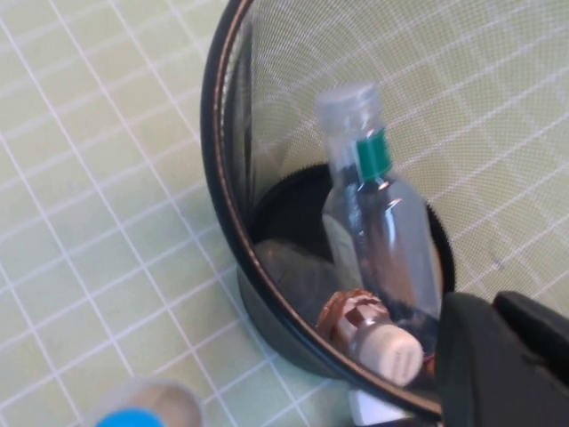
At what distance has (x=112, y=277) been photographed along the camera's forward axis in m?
0.447

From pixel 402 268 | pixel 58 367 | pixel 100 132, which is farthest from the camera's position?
pixel 100 132

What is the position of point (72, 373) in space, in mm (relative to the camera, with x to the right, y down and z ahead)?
(-162, 119, 422)

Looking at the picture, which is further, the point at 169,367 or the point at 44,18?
the point at 44,18

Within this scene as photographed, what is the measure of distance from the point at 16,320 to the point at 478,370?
427mm

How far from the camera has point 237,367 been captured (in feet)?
1.426

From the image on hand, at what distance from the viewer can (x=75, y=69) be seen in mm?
498

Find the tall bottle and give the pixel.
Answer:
[373, 213]

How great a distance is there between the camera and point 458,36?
544 mm

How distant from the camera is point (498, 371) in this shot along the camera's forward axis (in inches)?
3.11

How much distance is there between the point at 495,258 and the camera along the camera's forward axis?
18.95 inches

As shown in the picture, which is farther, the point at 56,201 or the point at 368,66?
the point at 368,66

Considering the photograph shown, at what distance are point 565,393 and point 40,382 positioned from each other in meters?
0.423

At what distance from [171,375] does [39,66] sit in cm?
30.4

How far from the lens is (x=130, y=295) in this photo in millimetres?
444

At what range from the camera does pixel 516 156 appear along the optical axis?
51.2 cm

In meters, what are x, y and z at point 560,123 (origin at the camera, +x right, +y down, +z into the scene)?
(0.272, -0.095, 0.528)

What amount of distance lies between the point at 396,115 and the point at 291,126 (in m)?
0.103
